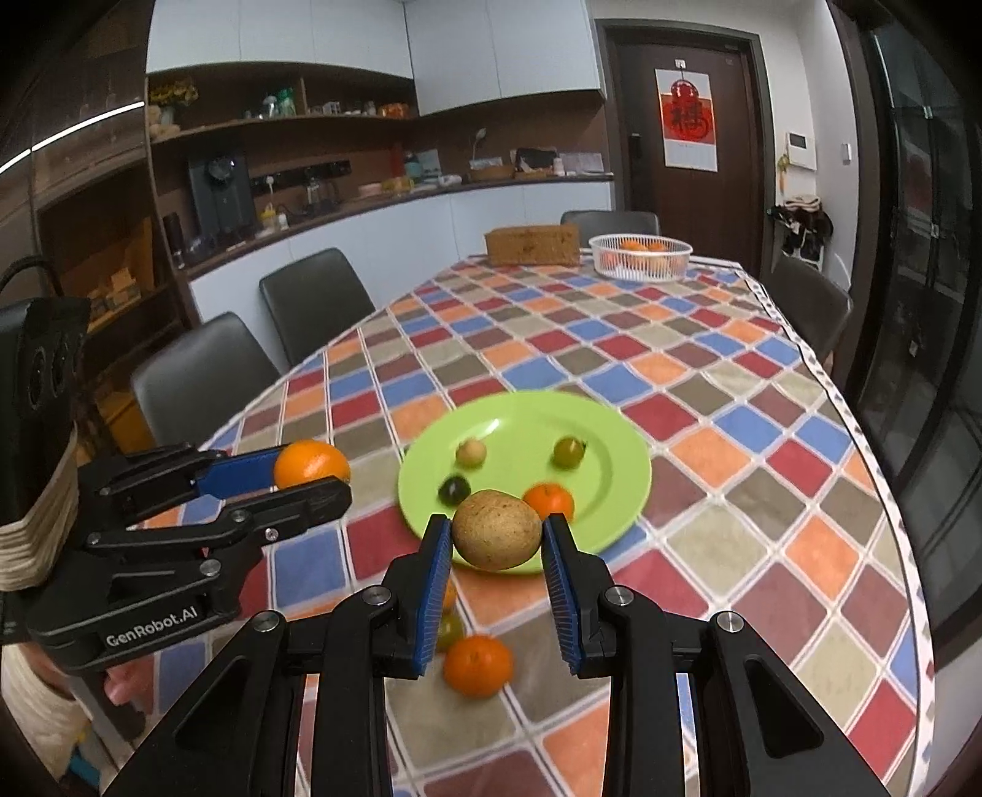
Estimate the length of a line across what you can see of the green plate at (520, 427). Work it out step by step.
Physical size ≈ 22.0 cm
Edges: (405, 456), (650, 479)
Size in the image = √((650 - 405)² + (479 - 456)²) = 246 px
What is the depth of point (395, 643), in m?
0.066
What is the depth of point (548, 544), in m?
0.106
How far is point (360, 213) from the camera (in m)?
1.287
